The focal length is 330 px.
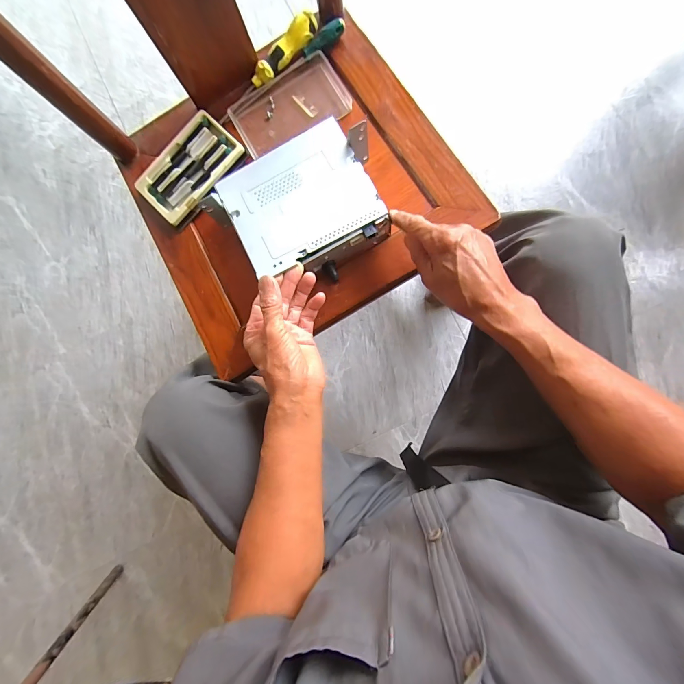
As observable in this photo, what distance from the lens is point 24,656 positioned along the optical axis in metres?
0.849

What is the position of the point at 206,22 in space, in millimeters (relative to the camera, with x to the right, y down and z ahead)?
(-161, -379, 386)

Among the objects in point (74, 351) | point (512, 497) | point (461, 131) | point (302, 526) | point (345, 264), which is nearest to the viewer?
point (512, 497)

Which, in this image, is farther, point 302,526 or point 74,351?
point 74,351

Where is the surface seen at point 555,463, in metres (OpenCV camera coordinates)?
(0.253, 0.145, 0.386)

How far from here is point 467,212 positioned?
0.422 m

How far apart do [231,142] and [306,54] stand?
0.163m

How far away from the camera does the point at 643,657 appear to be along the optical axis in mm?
164

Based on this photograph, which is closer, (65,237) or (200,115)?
(200,115)

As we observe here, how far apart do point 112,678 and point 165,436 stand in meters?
0.982

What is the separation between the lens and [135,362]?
3.008ft

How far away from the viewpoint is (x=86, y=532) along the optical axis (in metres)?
0.864

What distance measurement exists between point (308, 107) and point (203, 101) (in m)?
0.148

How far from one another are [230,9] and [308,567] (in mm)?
648

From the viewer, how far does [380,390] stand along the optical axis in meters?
0.836

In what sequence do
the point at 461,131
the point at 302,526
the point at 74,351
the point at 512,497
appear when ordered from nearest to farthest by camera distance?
the point at 512,497
the point at 302,526
the point at 461,131
the point at 74,351

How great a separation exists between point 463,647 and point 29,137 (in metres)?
1.570

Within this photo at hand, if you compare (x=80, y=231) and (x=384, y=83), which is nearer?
(x=384, y=83)

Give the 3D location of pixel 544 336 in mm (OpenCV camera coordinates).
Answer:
(191, -6, 307)

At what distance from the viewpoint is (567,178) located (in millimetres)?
808

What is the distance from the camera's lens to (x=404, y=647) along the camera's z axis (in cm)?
20.7

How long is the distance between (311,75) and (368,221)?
0.263 metres

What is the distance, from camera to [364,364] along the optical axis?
84.4 centimetres
